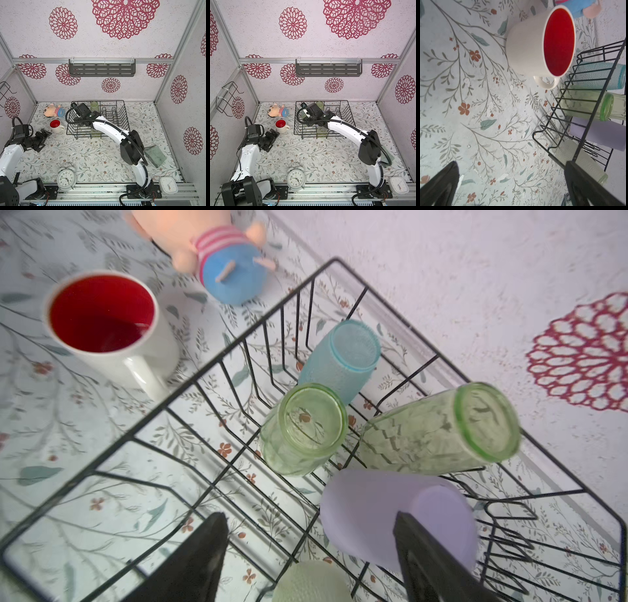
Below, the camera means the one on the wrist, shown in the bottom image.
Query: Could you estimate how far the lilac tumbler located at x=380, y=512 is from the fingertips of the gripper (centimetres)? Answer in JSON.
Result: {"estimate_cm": 8.6}
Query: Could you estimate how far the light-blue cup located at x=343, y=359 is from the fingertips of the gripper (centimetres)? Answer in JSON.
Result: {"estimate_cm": 14.3}
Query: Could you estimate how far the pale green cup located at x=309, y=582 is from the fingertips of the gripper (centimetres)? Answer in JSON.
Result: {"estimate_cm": 14.3}
